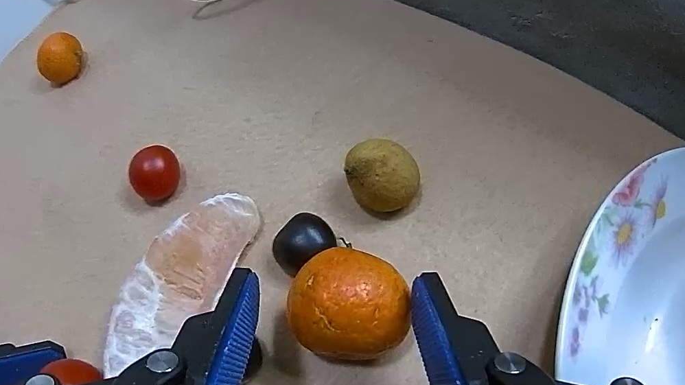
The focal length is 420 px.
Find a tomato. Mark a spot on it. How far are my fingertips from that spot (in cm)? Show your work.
Where the fingertips would meet: pixel (334, 291), depth: about 12.9 cm
Tomato: pixel (154, 167), depth: about 17.8 cm
Ahead = object depth - fingertip depth = 17.8 - 12.9 = 4.9 cm
Right of the fingertips: about -8.0 cm
Down from the fingertips: about -4.0 cm
Total distance = sqrt(ahead^2 + right^2 + down^2) = sqrt(4.9^2 + (-8.0)^2 + (-4.0)^2) = 10.2 cm
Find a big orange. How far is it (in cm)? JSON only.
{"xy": [349, 300], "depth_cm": 11.6}
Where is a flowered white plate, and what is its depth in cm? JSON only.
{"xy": [638, 312], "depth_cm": 12.2}
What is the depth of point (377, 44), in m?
0.22
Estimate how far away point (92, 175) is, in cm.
20.2
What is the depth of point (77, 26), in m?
0.29
